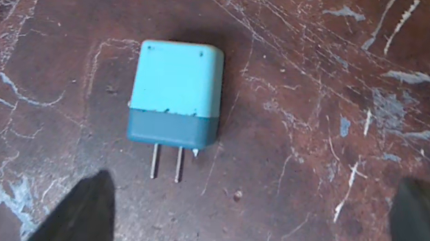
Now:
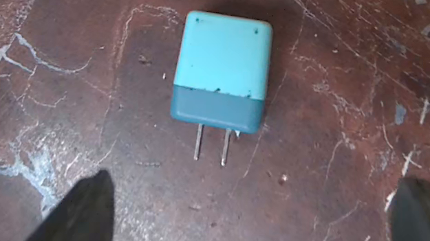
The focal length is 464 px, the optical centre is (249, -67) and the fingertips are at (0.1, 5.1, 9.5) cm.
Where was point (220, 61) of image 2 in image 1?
[170, 84]
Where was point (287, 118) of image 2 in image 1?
[240, 137]
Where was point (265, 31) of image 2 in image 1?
[212, 54]
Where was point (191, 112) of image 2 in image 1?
[144, 133]
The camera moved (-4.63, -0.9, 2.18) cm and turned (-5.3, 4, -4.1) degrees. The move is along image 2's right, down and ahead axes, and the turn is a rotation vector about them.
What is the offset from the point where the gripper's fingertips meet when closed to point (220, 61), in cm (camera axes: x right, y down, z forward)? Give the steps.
Match in image 1: (170, 84)
Lens distortion: small
With the camera's turn undone = (170, 84) rotated by (5.3, -4, 4.1) degrees = (130, 33)
Shift in x = 130 - 220 = -90 px
Pixels from centre = 130 - 249 = -119 px
Depth = (focal length * move right - pixels from centre * move ahead) / shift = (464 * (-4.63) - (-119) * 2.18) / (-90) = (-2148.32 - (-259.42)) / (-90) = -1888.9 / (-90) = 21.0 cm
Right of the camera ≈ -1.3 cm
Down from the camera ≈ 5.4 cm
From the fingertips = (right, down, depth) - fingertips = (-1.3, 5.4, 21.0) - (0.1, 5.1, 9.5) = (-1.4, 0.3, 11.5) cm
Between the fingers? no
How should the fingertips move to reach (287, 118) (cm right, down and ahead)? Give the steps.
Match in image 1: (240, 137)
Lens distortion: small
With the camera's turn undone = (240, 137) rotated by (5.3, -4, 4.1) degrees = (196, 86)
Shift in x = 196 - 287 = -91 px
Pixels from centre = 196 - 249 = -53 px
Depth = (focal length * move right - pixels from centre * move ahead) / shift = (464 * (-4.63) - (-53) * 2.18) / (-91) = (-2148.32 - (-115.54)) / (-91) = -2032.78 / (-91) = 22.3 cm
Right of the camera ≈ 1.8 cm
Down from the camera ≈ 8.3 cm
From the fingertips = (right, down, depth) - fingertips = (1.8, 8.3, 22.3) - (0.1, 5.1, 9.5) = (1.7, 3.2, 12.8) cm
Between the fingers? no
